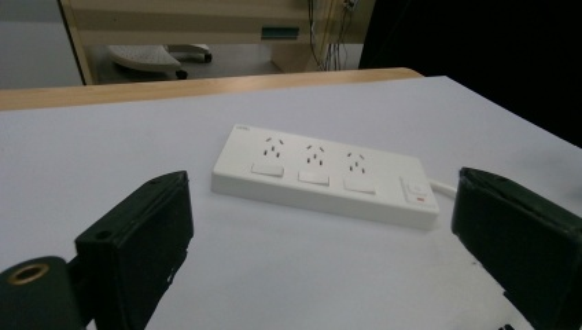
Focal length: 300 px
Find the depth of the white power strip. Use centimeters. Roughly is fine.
28 centimeters
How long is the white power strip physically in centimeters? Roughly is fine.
21 centimeters
